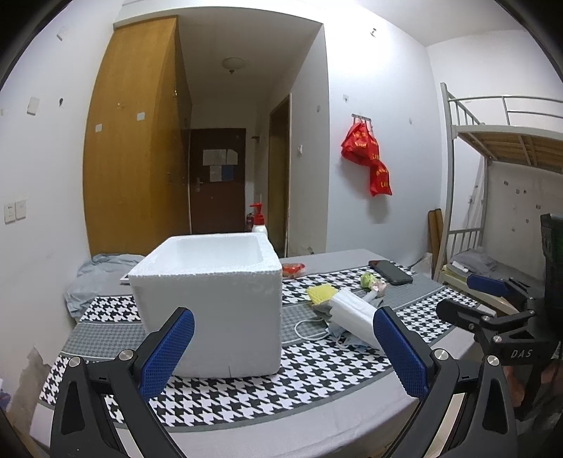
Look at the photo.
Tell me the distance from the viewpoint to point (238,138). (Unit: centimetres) 360.9 centimetres from the camera.
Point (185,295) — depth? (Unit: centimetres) About 20.9 centimetres from the camera.
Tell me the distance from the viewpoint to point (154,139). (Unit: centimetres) Point (154,139) sits about 122.5 centimetres away.
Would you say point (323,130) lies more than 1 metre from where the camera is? yes
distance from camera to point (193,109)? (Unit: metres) Its depth is about 3.174 metres.
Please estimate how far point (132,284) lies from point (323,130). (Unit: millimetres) Somewhere around 1677 millimetres.
